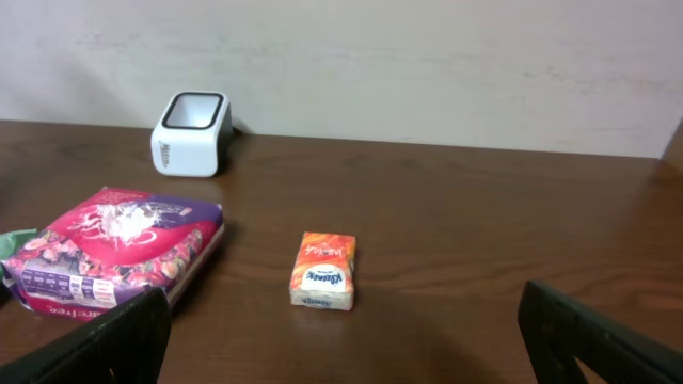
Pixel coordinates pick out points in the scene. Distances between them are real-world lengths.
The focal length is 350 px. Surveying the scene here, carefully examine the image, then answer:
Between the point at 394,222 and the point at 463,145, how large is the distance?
0.28 meters

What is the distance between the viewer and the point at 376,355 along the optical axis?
0.864ft

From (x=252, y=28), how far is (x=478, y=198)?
414 mm

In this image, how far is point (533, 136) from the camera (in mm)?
595

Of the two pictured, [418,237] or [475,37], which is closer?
[418,237]

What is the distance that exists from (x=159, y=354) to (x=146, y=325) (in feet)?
0.04

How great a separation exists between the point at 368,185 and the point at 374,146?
132mm

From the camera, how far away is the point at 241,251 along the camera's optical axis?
0.36 metres

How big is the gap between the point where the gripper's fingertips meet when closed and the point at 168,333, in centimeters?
4.6

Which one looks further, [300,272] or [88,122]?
[88,122]

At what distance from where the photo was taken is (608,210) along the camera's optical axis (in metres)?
0.45

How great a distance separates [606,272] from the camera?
351 mm

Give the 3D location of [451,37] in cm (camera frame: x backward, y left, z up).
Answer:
(-52.0, -17.1, 23.1)

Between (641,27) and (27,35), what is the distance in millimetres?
933

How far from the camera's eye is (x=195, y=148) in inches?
17.79

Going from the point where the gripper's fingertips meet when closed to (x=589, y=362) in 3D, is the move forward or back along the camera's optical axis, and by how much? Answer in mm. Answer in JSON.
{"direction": "back", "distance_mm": 26}

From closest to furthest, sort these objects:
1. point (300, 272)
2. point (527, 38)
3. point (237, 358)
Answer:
1. point (237, 358)
2. point (300, 272)
3. point (527, 38)

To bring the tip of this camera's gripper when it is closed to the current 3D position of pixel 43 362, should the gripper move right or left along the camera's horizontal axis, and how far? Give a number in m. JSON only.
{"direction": "left", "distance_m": 0.053}

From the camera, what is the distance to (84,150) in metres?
0.54

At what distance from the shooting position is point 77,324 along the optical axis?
0.28 m

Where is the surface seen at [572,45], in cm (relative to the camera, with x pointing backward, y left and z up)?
(-52.0, -35.5, 22.0)

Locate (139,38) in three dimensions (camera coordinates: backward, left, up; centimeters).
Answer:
(-53.6, 31.1, 23.7)

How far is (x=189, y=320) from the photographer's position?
11.17 inches

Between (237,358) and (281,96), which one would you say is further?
(281,96)

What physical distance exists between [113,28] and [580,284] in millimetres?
703

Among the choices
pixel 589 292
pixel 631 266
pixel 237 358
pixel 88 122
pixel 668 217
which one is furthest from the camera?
pixel 88 122

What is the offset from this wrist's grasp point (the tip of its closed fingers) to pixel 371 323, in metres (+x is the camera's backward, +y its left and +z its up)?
(-0.193, -0.028, -0.076)
